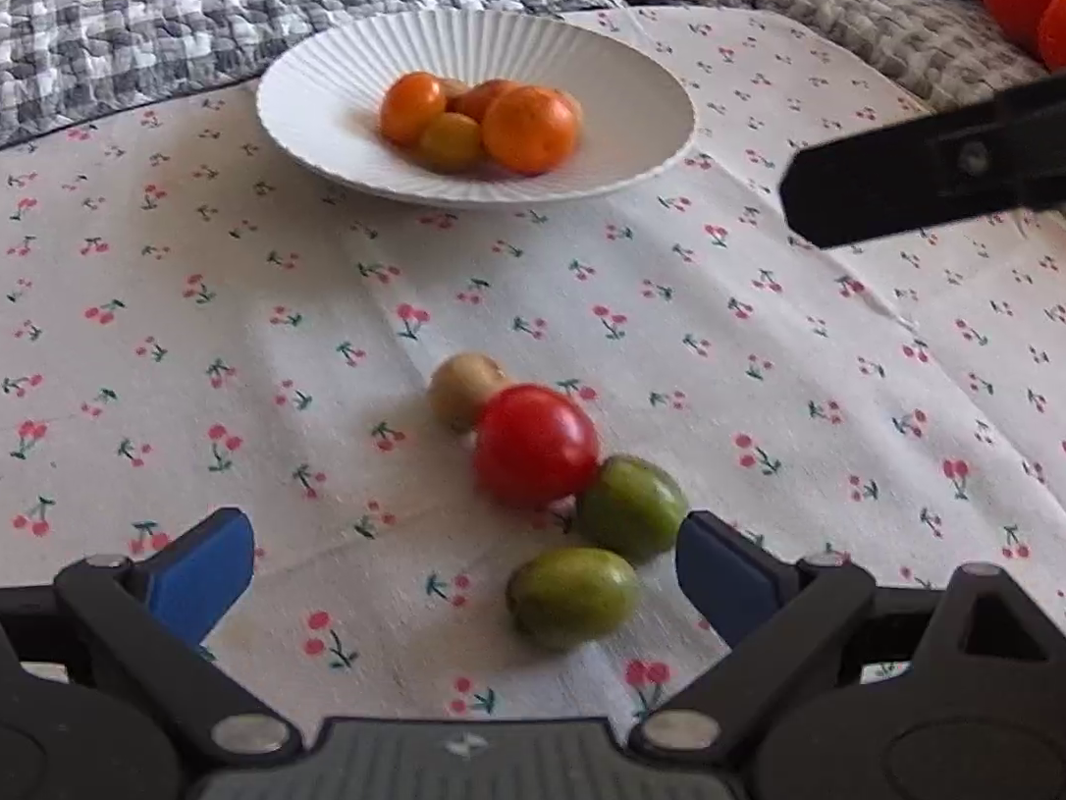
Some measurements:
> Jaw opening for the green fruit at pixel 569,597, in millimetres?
The green fruit at pixel 569,597: about 35 mm.
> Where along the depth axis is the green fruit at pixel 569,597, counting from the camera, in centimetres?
18.0 cm.
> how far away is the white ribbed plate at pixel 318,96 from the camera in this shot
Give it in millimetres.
Looks like 352 mm.
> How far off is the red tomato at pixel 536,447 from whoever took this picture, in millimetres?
Its depth is about 209 mm.
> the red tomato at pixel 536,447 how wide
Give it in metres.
About 0.037 m across.
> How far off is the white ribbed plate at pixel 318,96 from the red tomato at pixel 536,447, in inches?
~9.1 in
